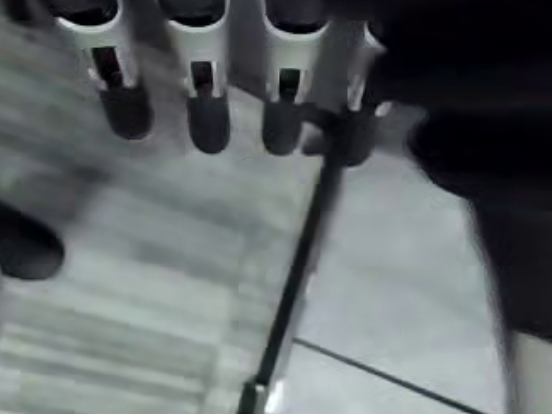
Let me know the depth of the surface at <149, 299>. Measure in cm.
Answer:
63.2 centimeters
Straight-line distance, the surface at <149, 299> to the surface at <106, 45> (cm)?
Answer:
54.0 centimeters
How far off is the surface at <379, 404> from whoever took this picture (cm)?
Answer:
53.2 centimeters
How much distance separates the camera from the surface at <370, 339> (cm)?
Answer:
57.5 centimeters
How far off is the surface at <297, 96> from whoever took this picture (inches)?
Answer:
6.9 inches
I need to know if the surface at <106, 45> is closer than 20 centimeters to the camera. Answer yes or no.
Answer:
yes
